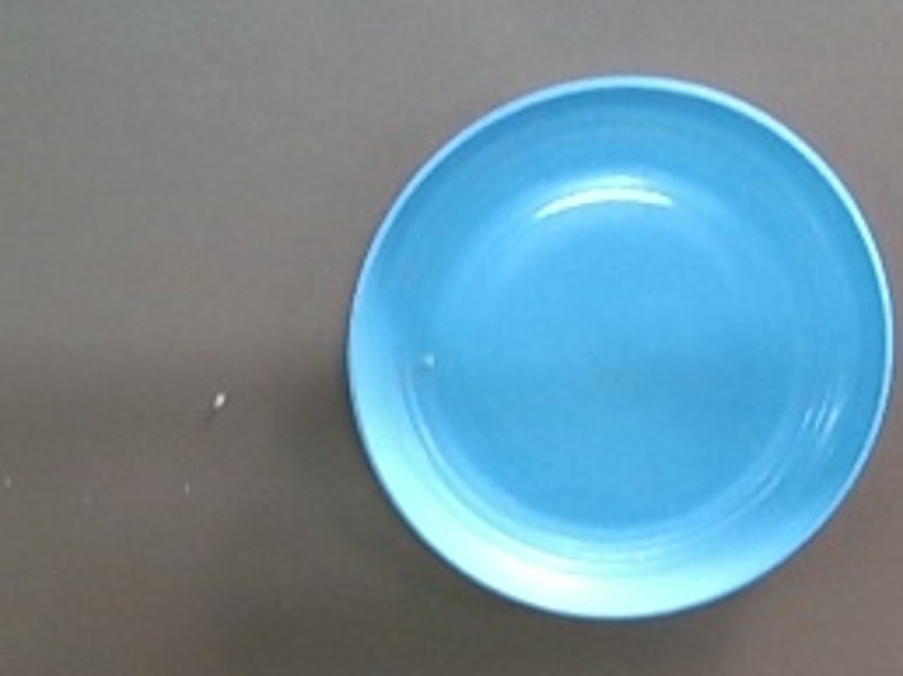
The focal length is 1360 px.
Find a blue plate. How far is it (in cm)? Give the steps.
Position in the image: (628, 338)
Opposite edges: (361, 434), (879, 261)
Size in pixels = √((879 - 361)² + (434 - 261)²) = 546 px
Physical size ≈ 19.8 cm
Depth = focal length × physical size / size in pixels = 1360 × 19.8 / 546 = 49.3 cm
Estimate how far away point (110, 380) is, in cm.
51.2
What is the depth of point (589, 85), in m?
0.472
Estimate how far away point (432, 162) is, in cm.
47.4
